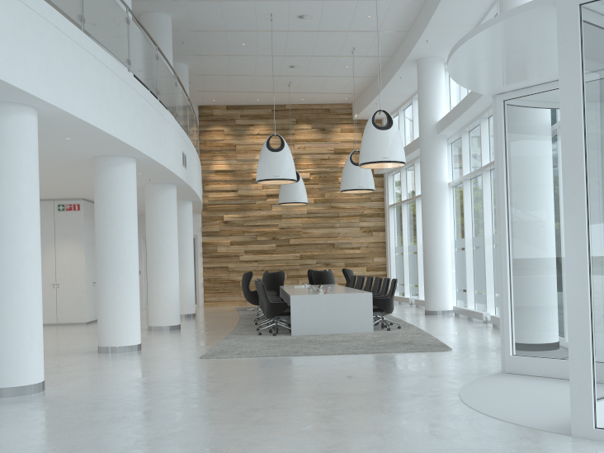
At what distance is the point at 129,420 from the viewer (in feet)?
20.7

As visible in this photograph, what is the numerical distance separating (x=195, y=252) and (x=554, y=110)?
59.7 feet

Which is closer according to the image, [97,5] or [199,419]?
[199,419]

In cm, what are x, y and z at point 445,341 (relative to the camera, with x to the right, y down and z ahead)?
(228, 183, 1149)

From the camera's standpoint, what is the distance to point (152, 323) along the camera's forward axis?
15.5 m

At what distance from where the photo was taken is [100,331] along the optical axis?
11676 millimetres

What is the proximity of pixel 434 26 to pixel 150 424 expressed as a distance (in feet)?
37.9

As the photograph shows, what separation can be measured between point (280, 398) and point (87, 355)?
5393 millimetres

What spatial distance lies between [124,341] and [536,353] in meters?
6.59

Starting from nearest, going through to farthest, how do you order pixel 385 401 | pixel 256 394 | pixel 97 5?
pixel 385 401 < pixel 256 394 < pixel 97 5

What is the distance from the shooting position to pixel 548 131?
25.2 feet

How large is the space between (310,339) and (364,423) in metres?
6.64

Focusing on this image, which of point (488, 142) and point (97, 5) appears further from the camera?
point (488, 142)

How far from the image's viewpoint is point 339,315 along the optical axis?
13.3 m

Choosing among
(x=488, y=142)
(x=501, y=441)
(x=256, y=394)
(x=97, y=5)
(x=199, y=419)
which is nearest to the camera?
(x=501, y=441)

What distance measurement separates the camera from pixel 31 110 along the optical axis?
817 cm

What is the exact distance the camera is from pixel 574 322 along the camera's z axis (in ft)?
16.6

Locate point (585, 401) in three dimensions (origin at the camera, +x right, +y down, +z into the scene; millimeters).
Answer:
(1986, 1226, 4985)

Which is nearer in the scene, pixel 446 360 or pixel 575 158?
pixel 575 158

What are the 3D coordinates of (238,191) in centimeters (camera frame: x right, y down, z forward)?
(-209, -115, 2460)

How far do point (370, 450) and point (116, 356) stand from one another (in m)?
6.95

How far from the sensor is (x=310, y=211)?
24602 mm

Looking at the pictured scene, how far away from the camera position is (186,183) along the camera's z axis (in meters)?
15.8
